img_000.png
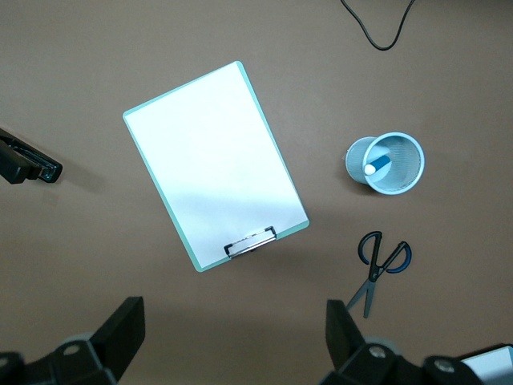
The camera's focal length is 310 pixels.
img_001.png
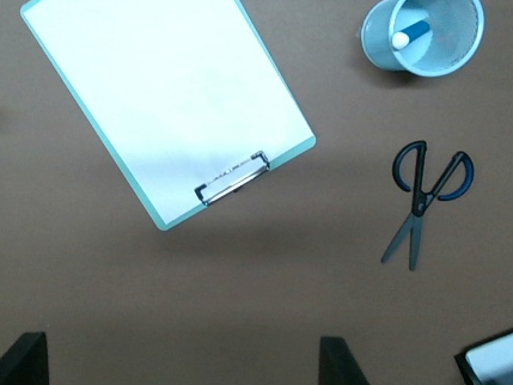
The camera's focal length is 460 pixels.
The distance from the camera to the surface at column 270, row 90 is 0.540 m.
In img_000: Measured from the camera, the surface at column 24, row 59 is 0.520 m away.
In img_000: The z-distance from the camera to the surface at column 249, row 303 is 0.570 m.
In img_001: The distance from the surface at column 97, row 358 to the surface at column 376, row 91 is 0.496 m.
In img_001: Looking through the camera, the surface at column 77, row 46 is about 0.514 m away.
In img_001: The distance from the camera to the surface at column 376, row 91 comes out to 0.551 m.
